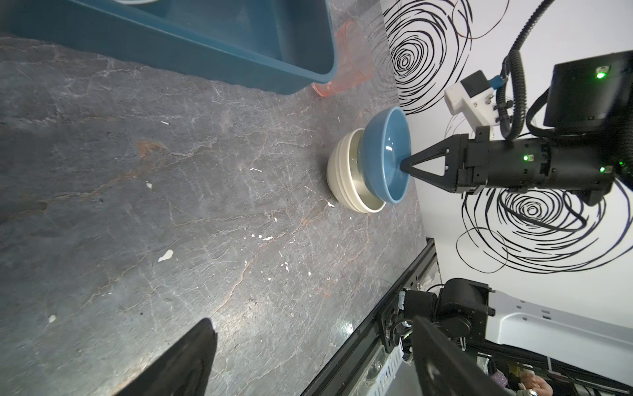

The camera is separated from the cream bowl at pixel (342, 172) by 28.8 centimeters.
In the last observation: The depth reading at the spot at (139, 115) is 17.8 centimeters.
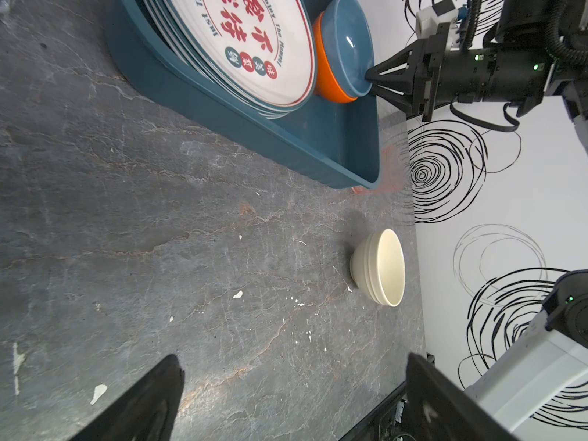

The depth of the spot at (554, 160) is 61.0 centimeters.
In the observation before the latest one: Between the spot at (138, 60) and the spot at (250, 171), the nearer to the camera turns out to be the spot at (138, 60).
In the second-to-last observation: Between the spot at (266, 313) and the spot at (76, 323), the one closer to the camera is the spot at (76, 323).
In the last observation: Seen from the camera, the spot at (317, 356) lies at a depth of 32.3 centimeters.
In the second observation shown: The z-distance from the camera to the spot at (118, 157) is 18.3 centimeters.
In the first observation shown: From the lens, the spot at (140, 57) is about 16.8 centimeters away.
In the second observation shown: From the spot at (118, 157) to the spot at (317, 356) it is 30.0 centimeters.
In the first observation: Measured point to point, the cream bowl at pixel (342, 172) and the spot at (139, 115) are 21.0 centimeters apart.
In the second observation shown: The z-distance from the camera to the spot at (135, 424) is 6.7 centimeters.
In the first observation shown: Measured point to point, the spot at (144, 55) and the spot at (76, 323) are 17.6 centimeters apart.
